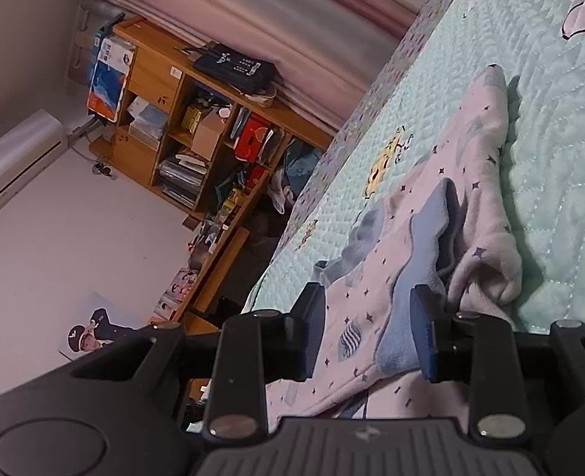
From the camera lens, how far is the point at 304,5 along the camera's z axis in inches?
88.24

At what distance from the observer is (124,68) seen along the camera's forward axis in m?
2.477

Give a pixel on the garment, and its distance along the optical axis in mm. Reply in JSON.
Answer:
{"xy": [479, 154], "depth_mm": 180}

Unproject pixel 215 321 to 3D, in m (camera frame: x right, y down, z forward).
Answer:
(-0.352, 0.374, 2.018)

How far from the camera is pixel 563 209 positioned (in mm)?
121

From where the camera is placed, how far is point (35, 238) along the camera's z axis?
2.411 meters

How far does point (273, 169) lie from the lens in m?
2.600

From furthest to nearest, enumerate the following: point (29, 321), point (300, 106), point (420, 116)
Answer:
point (300, 106), point (29, 321), point (420, 116)

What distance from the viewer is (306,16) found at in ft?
7.453

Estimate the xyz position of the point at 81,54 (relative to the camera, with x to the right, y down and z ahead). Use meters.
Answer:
(-1.619, -1.282, 2.934)

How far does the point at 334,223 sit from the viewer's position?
2.021 ft

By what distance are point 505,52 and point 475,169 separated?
14.0 cm

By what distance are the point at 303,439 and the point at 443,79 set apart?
432mm

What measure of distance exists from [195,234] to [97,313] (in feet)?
2.920

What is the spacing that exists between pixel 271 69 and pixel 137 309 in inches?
60.45

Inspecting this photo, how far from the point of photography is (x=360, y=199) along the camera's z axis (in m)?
0.512

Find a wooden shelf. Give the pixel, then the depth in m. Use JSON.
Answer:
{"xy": [198, 130], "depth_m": 2.620}

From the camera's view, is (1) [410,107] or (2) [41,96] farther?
(2) [41,96]
